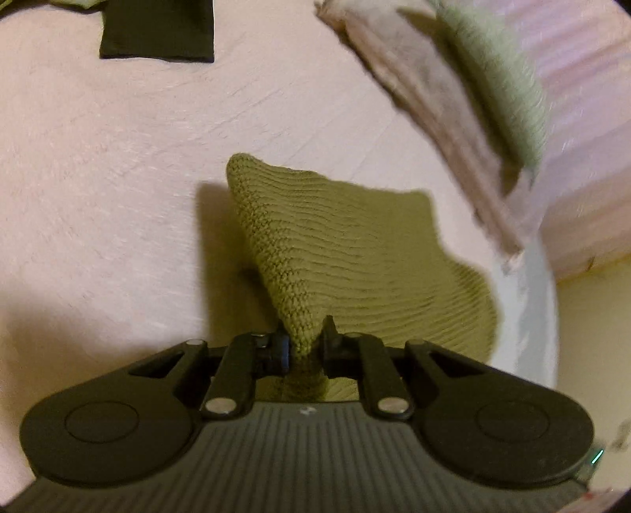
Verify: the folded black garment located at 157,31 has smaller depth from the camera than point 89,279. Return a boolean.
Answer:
false
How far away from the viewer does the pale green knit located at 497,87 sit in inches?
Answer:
About 16.6 inches from the camera.
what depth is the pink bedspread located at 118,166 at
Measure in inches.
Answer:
I'd say 7.4 inches.
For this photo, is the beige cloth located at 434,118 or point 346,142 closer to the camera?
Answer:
It's point 346,142.
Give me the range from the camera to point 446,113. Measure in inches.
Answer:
Around 19.5 inches.
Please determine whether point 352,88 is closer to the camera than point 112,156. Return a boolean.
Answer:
false
